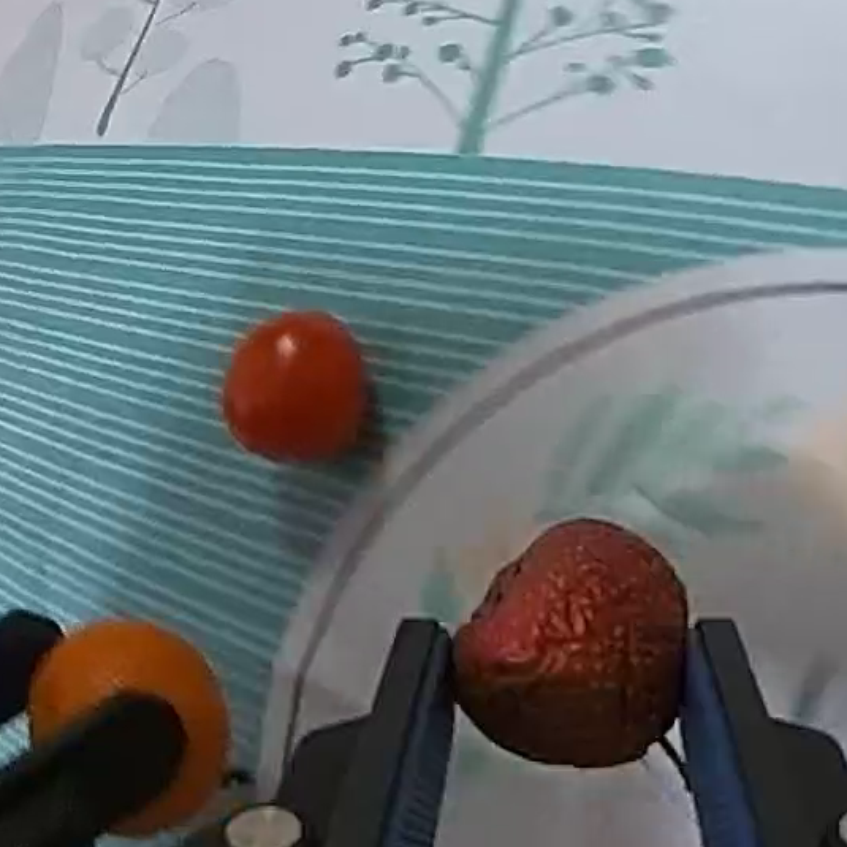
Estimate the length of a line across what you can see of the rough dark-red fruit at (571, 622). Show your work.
True span ≈ 3.1 cm
Edges: (557, 762), (583, 520)
Apparent span = √((583 - 557)² + (762 - 520)²) = 243 px
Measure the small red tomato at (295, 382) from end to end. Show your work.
True span ≈ 2.7 cm
Edges: (292, 460), (299, 312)
Apparent span = √((299 - 292)² + (460 - 312)²) = 148 px
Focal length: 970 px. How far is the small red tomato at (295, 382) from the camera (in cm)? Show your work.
Distance from the camera = focal length · true span / apparent span = 970 · 2.7 / 148 = 17.7 cm
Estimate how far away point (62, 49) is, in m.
0.268
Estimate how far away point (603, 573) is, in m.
0.115
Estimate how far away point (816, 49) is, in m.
0.172
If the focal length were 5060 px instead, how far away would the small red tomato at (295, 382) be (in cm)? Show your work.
Distance from the camera = focal length · true span / apparent span = 5060 · 2.7 / 148 = 92.3 cm
